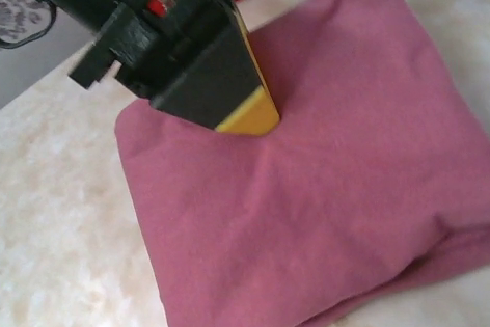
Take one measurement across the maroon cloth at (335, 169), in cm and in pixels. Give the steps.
Real size ≈ 16.0 cm
Endpoints: (274, 20), (386, 292)
Size in pixels = sqrt((386 - 274)^2 + (292 - 20)^2) = 294 px
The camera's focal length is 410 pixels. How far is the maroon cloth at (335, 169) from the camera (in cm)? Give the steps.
Depth = focal length * real size / size in pixels = 410 * 16.0 / 294 = 22.3 cm
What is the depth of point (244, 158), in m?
0.237
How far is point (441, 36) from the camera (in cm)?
30.1
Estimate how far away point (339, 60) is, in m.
0.226
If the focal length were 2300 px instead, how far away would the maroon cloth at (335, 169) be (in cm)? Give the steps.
Depth = focal length * real size / size in pixels = 2300 * 16.0 / 294 = 125.2 cm
